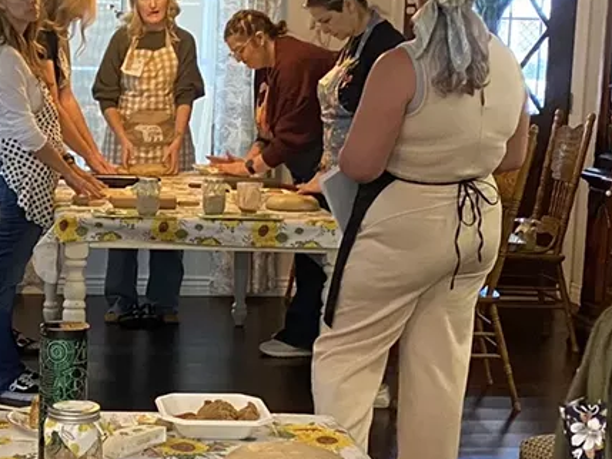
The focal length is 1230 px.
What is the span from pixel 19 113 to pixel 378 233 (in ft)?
4.14

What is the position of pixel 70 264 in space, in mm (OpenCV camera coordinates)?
(-627, 94, 3268)

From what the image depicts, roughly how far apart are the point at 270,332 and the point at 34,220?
1.88m

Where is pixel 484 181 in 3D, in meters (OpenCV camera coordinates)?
(0.40, -0.11, 2.97)

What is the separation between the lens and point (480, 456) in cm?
388

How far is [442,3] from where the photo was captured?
2.76 m

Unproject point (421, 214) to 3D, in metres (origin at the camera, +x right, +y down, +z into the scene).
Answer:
(0.25, -0.03, 2.87)

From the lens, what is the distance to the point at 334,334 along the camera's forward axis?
3007 millimetres

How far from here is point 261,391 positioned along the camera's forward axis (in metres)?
4.43

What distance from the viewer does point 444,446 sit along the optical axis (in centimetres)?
311

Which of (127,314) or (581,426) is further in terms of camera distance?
(127,314)

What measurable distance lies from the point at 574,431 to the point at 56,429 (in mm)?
623

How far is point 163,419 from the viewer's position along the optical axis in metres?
1.75

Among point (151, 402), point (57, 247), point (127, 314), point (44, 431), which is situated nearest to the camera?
point (44, 431)

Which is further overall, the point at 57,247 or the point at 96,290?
the point at 96,290

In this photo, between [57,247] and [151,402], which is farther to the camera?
[151,402]

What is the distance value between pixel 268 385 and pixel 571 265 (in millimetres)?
2411

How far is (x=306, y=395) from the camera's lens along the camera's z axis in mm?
4428

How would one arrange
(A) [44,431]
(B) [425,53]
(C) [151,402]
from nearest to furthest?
(A) [44,431]
(B) [425,53]
(C) [151,402]

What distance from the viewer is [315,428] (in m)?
1.81

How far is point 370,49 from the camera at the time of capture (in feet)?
11.6

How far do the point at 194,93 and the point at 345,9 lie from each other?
141cm

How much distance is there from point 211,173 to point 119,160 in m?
1.51
